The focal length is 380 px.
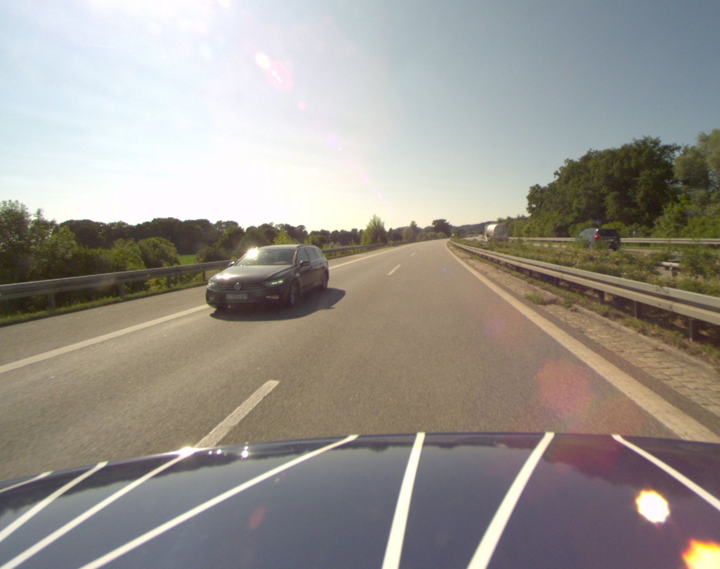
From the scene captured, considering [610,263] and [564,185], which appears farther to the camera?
[564,185]

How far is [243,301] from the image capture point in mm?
8656

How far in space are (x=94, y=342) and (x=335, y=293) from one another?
598cm

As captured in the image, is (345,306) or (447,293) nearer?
(345,306)

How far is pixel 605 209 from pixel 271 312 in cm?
5391

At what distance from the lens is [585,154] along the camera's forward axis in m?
59.8

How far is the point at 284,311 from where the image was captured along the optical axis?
9.07 m

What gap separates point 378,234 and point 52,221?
161 ft

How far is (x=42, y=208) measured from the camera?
34.2 meters

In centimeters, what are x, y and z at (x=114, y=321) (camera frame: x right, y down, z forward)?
(-515, 74, 940)

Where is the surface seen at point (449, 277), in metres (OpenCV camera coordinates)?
(3.75, -0.30, 15.28)

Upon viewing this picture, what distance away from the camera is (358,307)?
944 centimetres

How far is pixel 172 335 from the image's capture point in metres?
7.76

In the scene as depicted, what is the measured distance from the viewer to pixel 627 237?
1993 cm

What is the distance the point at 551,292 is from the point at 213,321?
27.0ft

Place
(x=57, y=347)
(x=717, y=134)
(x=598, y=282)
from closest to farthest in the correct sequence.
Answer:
(x=598, y=282) < (x=57, y=347) < (x=717, y=134)

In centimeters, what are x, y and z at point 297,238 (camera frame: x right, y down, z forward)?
(-629, -509, 4232)

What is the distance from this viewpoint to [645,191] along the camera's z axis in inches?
1677

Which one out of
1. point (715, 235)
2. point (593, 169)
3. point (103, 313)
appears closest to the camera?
point (103, 313)

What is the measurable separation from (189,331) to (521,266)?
31.4ft

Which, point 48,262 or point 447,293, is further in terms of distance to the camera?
point 48,262

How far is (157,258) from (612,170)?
8739 cm

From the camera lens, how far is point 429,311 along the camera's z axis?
8.53m
